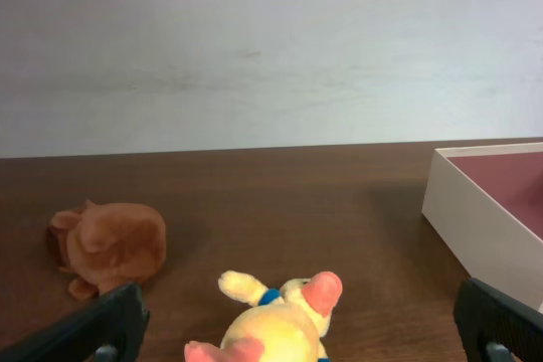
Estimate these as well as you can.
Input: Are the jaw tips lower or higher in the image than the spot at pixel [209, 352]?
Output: higher
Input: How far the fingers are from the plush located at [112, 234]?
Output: ~259 mm
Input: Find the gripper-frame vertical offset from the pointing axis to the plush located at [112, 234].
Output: down 98 mm
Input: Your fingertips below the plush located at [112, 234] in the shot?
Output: yes
